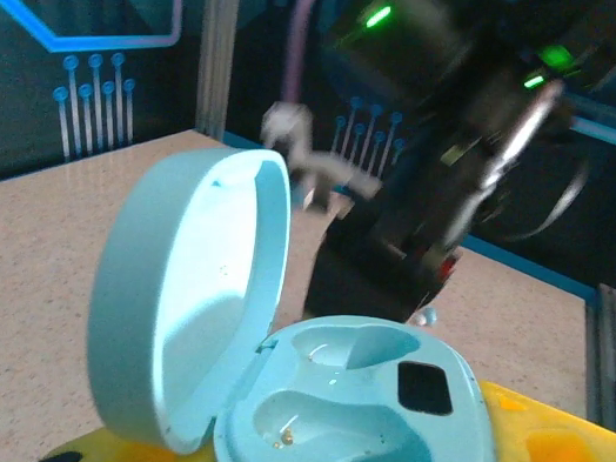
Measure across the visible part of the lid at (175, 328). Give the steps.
Real size ≈ 3.9 cm
Endpoints: (143, 442), (226, 149)
Apparent size = √((226 - 143)² + (442 - 149)²) = 305 px
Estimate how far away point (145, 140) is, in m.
0.766
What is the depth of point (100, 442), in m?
0.065
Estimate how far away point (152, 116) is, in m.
0.757
